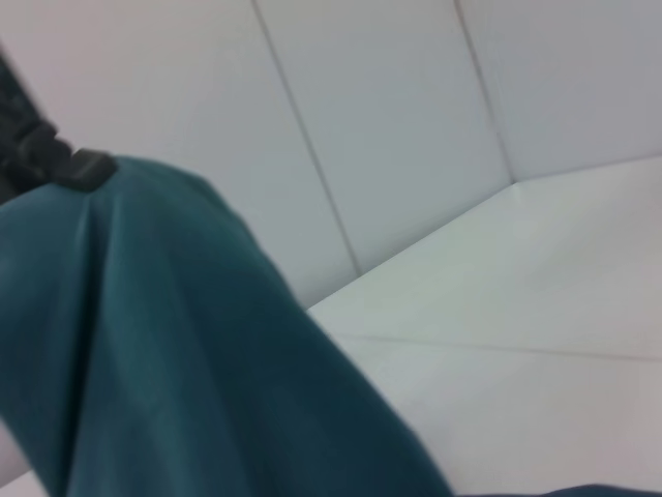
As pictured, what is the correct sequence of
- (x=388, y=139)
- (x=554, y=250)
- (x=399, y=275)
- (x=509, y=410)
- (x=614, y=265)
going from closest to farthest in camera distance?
(x=509, y=410) < (x=614, y=265) < (x=554, y=250) < (x=399, y=275) < (x=388, y=139)

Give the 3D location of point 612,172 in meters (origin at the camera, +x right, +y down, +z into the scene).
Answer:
(0.442, -0.126, 1.013)

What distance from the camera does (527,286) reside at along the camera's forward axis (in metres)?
0.671

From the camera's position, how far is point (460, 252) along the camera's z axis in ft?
2.949

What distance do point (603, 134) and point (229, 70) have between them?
0.616 metres

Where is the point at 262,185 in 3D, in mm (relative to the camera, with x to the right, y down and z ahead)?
(-112, -98, 932)

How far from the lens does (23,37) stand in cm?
77.3

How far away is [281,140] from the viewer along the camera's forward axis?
0.951 m

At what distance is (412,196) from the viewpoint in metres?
1.078

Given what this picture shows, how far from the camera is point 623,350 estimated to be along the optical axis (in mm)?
471

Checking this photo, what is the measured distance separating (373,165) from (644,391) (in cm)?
68.3

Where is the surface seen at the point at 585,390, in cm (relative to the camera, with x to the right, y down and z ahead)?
(17.2, 9.7, 43.8)

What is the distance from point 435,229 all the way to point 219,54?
465 millimetres

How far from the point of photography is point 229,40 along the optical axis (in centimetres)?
91.0

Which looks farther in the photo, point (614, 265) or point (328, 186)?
point (328, 186)

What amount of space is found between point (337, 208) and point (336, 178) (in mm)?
48

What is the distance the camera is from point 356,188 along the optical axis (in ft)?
3.345

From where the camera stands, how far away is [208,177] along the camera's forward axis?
888mm

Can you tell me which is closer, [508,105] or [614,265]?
[614,265]

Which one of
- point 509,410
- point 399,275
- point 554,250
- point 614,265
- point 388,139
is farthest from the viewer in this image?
point 388,139

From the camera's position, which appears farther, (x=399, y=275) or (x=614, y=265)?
(x=399, y=275)

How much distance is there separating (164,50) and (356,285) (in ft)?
1.396

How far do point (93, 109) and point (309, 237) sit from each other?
0.352 metres
